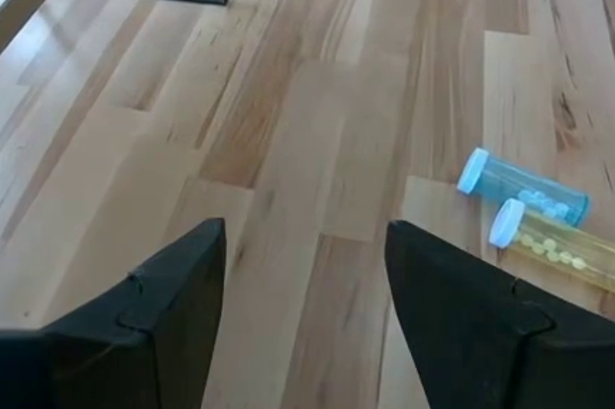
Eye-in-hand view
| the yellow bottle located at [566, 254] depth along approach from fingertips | 11cm |
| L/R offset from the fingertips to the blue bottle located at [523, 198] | right 12cm |
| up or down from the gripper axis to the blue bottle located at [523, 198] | down |
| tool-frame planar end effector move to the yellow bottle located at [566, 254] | right 14cm and down 7cm |
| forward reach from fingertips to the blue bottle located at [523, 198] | 13cm |
